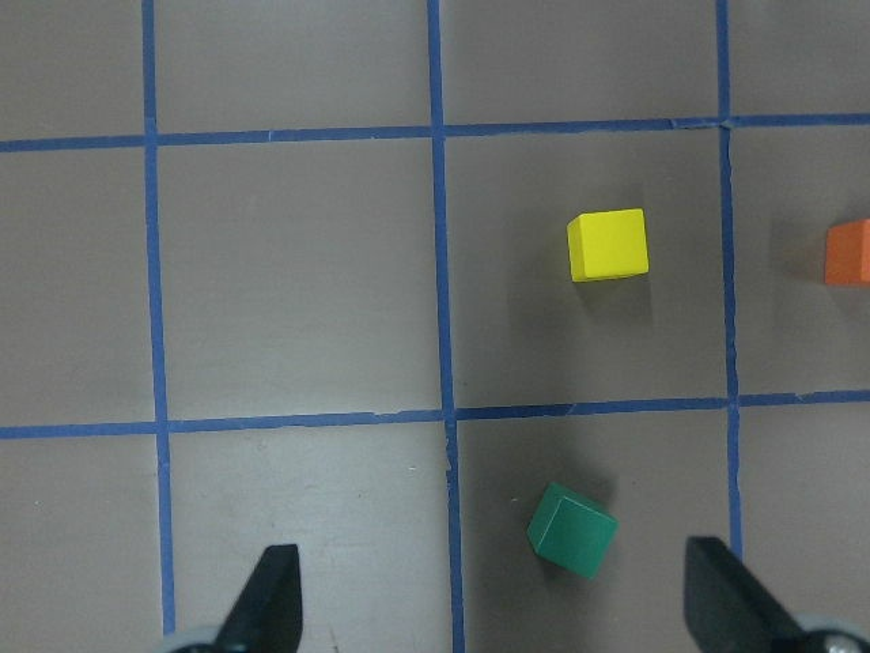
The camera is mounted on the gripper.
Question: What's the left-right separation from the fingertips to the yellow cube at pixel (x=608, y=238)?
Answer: Close to 4.5 inches to the right.

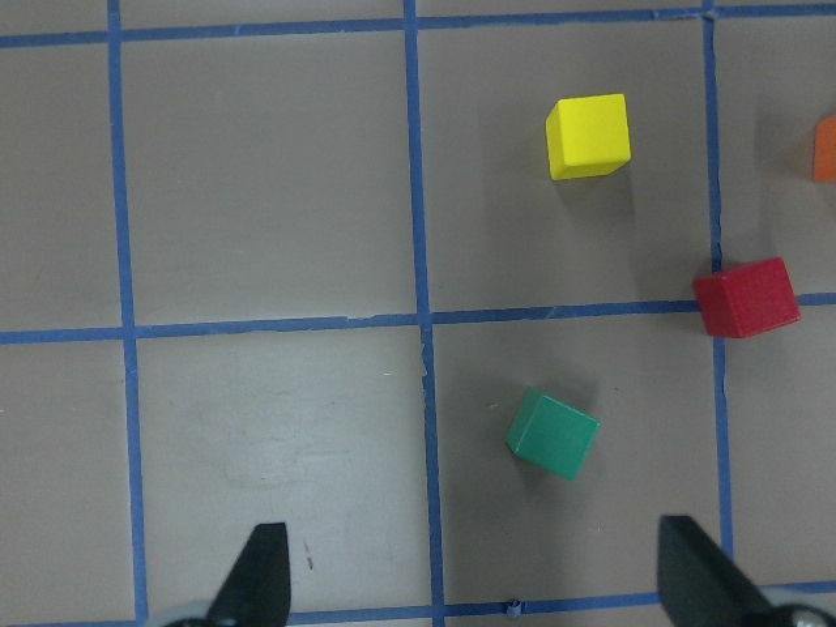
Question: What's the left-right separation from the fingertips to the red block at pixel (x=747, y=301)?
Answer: Close to 8.9 inches to the right.

